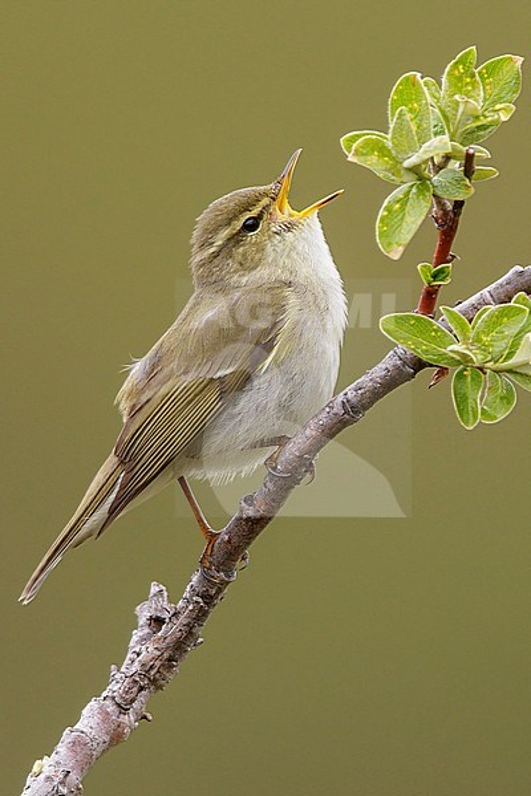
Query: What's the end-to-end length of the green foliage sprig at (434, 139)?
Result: Roughly 43 mm.
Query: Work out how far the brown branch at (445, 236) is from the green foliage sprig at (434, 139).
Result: Close to 29 mm.
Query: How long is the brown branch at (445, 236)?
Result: Probably 36 mm.
